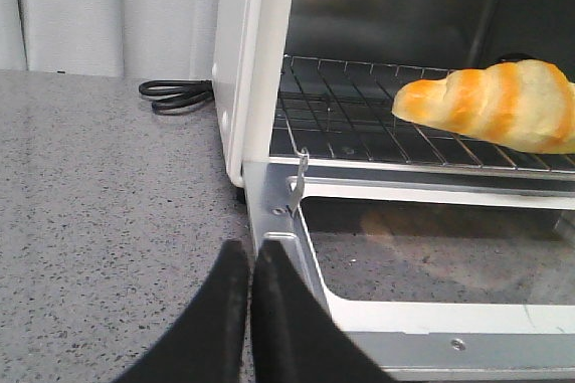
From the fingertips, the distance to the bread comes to 255 millimetres.
